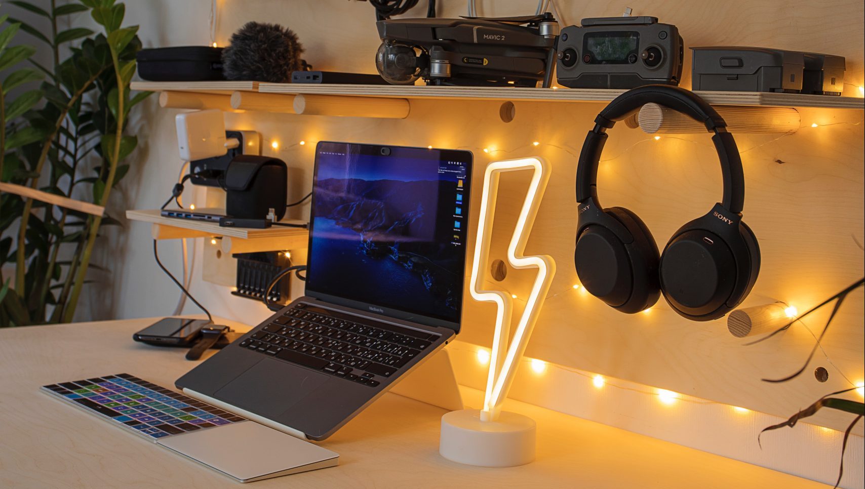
### Would the colorful keyboard cover be more than 20 inches from the camera in this shot? True or false?
true

### The sony headphones or the laptop keyboard at 339,343, farther from camera? Tell me briefly.
The laptop keyboard is the farther one.

### Give me the range from the camera to the macbook pro laptop. Use inches. Tell me briefly.
Roughly 52.2 inches.

### Which has the larger depth value, the spot at pixel 702,246 or the spot at pixel 440,288? Tell me briefly.
The spot at pixel 440,288 is the farther one.

### Note to self: check how much farther the spot at pixel 150,64 is from the camera than the spot at pixel 784,120. Use inches. Tell me briefly.
It's 17.5 inches farther away.

### Work out how far the macbook pro laptop at 355,292 is from the laptop keyboard at 339,343. Use inches. Tell me briefly.
I'd say 3.3 inches.

